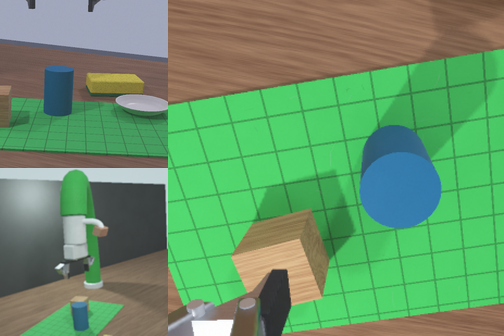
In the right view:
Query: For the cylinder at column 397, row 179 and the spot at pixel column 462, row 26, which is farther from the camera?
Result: the spot at pixel column 462, row 26
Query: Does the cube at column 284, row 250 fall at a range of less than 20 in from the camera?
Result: yes
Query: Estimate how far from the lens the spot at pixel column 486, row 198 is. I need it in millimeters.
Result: around 289 mm
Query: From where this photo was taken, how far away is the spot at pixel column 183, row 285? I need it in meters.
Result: around 0.34 m
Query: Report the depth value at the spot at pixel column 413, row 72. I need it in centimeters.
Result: around 26 cm
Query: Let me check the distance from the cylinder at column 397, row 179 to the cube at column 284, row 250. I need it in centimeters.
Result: around 10 cm
